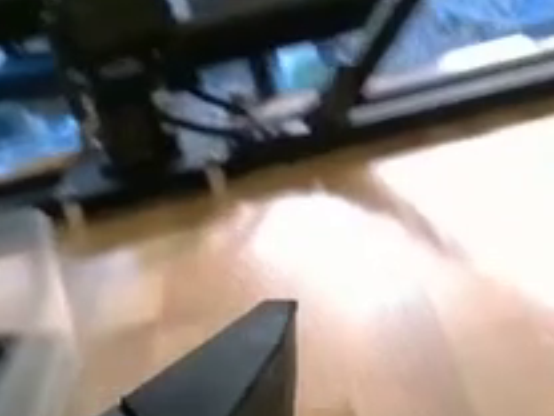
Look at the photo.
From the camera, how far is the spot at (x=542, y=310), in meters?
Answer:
0.401
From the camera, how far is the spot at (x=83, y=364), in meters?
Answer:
0.460
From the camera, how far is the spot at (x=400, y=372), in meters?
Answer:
0.384
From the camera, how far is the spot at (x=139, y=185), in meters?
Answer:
0.650
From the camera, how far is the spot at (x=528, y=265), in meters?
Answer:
0.441
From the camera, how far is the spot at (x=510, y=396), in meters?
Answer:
0.350
